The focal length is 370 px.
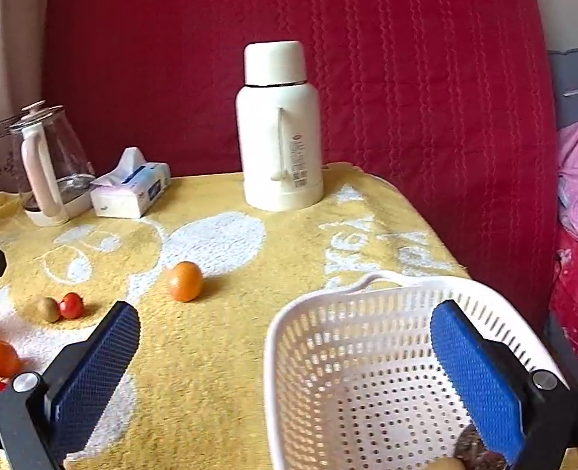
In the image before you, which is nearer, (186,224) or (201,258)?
(201,258)

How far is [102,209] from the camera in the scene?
0.55 metres

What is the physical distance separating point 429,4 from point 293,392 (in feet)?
3.73

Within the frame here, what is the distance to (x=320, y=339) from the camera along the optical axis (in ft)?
0.82

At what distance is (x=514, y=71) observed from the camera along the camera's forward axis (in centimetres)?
91.8

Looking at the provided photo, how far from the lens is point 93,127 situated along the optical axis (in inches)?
41.70

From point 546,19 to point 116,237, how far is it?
66.36 inches

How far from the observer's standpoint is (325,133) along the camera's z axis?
3.334ft

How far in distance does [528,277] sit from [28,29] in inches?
75.90

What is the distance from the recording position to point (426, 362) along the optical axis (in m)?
0.26

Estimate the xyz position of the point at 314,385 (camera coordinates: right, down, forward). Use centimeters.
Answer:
(1.9, 10.9, 24.9)

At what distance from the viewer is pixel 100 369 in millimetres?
86

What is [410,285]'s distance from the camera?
0.825 feet

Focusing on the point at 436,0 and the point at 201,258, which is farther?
the point at 436,0

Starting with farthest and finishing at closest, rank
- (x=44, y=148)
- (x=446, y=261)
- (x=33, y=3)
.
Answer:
1. (x=33, y=3)
2. (x=44, y=148)
3. (x=446, y=261)

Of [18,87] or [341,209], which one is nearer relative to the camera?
[341,209]

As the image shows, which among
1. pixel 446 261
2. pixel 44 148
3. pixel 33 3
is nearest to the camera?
pixel 446 261

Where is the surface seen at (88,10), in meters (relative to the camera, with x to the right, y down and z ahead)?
(-0.700, -0.764, 0.942)

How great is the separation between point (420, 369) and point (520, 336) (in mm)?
90

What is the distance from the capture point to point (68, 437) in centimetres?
6.4

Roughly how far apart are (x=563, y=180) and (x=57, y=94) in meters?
1.86

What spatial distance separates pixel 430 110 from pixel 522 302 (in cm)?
73.3

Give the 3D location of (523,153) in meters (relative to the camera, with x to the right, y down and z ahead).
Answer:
(0.751, -0.244, 0.967)
